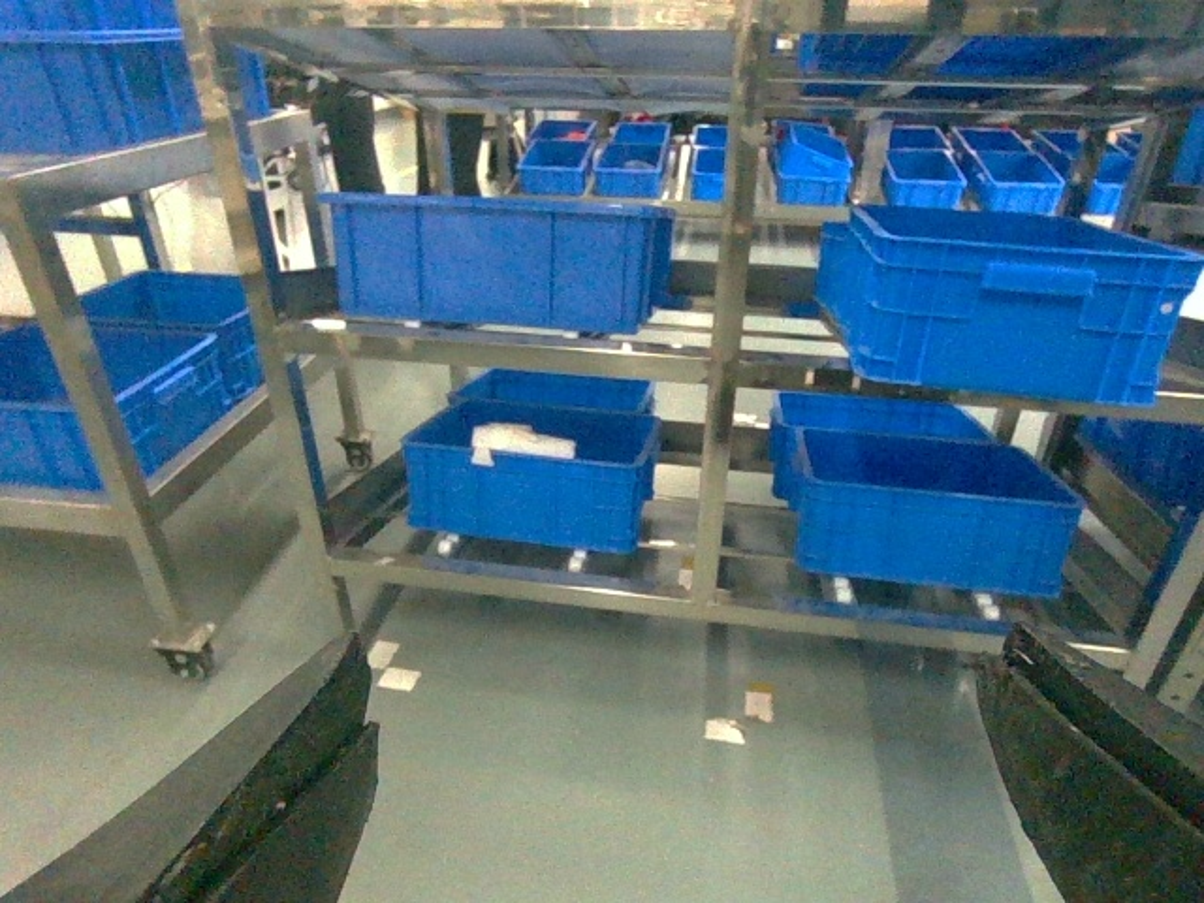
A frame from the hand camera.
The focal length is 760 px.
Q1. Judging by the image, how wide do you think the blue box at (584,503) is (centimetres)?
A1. 41.6 centimetres or so.

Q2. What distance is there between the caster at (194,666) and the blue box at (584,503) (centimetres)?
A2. 78.1 centimetres or so.

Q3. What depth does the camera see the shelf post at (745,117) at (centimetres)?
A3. I'd say 83.7 centimetres.

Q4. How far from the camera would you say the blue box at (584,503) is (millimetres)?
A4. I'd say 1281 millimetres.

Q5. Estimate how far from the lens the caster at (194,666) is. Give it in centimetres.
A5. Close to 137.8 centimetres.

